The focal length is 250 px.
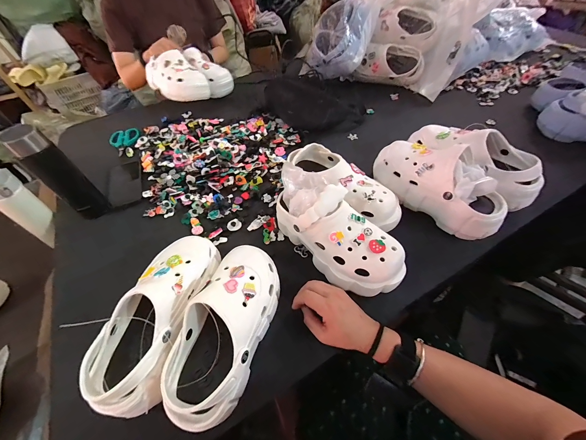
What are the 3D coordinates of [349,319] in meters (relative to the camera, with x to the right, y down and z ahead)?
(0.085, 0.149, 0.372)

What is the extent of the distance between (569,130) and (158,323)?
3.229 ft

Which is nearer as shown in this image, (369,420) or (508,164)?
(369,420)

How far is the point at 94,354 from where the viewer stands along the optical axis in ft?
1.066

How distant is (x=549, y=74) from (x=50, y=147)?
140.3 cm

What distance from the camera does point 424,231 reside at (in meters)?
0.514

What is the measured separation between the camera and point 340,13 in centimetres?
74.5

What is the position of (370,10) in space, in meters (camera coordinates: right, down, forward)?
(0.226, -0.611, 0.724)

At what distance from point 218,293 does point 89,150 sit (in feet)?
2.787

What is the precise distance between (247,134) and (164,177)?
0.254 metres

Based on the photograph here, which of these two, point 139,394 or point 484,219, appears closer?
point 139,394

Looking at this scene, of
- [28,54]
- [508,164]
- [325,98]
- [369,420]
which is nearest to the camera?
[369,420]

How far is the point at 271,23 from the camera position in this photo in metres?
2.114

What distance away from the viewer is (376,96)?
32.22 inches

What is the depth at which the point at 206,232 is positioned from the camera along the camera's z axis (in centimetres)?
53.6

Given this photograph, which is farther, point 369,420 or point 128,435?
point 369,420

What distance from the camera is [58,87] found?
193.1 centimetres

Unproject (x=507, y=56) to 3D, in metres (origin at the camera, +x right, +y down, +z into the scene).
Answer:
(0.758, -0.578, 0.877)

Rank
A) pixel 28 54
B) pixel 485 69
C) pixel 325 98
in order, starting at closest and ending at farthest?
pixel 325 98 → pixel 485 69 → pixel 28 54

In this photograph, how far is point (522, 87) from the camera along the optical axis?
77.5cm

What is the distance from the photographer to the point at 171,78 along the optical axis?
0.719 meters

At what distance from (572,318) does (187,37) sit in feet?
5.298

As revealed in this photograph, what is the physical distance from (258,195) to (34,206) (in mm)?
526
